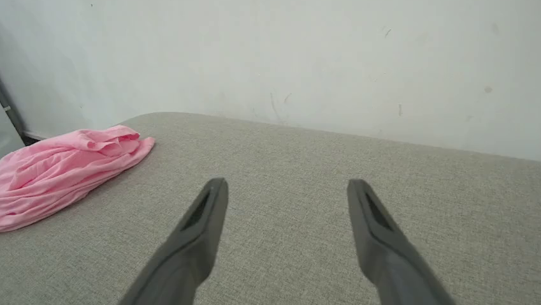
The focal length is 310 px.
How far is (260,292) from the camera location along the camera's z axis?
0.775 ft

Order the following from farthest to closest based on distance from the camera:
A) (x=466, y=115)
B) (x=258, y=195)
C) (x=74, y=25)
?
(x=74, y=25) → (x=466, y=115) → (x=258, y=195)

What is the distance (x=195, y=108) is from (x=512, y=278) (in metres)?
0.735

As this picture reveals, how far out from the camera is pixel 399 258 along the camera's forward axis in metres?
0.077

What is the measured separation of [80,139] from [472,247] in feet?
1.395

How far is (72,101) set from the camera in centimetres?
117.1

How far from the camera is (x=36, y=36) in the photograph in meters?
1.062

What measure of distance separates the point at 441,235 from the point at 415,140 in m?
0.316

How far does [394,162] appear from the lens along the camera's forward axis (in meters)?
0.371

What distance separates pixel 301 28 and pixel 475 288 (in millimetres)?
467

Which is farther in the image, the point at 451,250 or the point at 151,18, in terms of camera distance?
the point at 151,18

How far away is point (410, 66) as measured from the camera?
0.480m

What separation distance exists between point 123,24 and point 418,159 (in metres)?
0.767

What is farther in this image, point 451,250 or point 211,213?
point 451,250

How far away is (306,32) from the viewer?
0.547 metres

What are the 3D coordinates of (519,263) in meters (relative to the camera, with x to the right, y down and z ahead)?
(0.185, 0.083, 0.222)

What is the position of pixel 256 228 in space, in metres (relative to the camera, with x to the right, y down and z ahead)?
(-0.013, 0.070, 0.292)

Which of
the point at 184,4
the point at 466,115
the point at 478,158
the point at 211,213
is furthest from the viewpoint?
the point at 184,4

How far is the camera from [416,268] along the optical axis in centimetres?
7.3

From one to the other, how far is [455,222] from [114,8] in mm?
859

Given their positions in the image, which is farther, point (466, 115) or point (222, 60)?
point (222, 60)

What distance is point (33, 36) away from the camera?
1.076 metres

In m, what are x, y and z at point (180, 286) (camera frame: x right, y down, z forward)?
(-0.020, 0.030, 0.073)
